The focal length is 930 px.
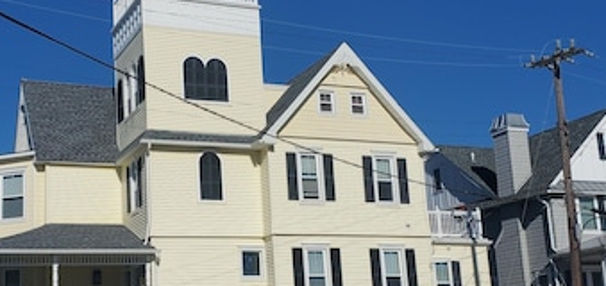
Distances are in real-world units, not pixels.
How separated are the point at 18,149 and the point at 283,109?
1059cm

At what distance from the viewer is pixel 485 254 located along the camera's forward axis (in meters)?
33.9

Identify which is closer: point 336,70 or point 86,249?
point 86,249

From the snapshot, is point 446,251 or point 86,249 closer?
point 86,249

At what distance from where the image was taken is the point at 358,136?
30777 mm

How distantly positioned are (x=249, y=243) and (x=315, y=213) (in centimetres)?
234

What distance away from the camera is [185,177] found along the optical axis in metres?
28.2

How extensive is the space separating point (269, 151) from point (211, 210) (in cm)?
259

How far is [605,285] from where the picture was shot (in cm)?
3599

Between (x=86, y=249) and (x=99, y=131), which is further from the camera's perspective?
(x=99, y=131)

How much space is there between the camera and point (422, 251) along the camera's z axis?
31.0m

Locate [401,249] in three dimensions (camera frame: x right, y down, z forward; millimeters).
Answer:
(3199, 3479, 30582)

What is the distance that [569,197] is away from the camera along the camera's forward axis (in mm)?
27535

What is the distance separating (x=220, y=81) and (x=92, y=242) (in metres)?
6.85

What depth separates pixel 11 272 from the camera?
27644 millimetres

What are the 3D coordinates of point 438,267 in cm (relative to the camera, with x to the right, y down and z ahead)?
(473, 435, 3280)

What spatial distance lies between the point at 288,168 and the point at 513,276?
48.4 feet

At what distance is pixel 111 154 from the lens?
30756 mm

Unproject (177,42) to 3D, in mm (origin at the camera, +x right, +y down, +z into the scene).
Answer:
(-3970, -3206, 29365)

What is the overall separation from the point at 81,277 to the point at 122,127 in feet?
17.7

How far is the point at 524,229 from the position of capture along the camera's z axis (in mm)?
39580
